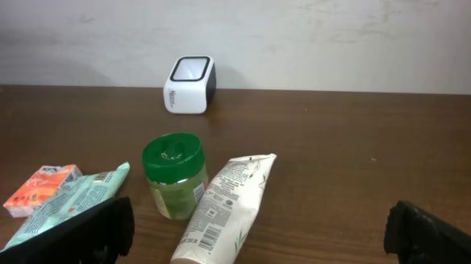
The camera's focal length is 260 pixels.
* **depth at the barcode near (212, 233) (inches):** 9
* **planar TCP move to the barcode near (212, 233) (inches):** left: 2; down: 5
